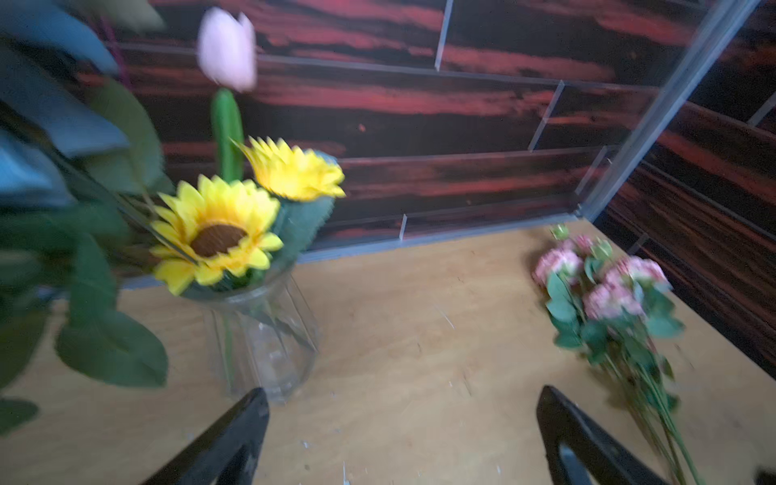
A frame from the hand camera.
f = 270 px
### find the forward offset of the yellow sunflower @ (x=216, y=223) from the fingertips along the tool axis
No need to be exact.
Approximately 4 in.

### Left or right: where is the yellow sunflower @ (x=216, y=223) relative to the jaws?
Left.

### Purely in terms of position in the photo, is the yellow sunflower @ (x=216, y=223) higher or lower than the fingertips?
Higher.

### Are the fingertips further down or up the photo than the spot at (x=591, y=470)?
Up.

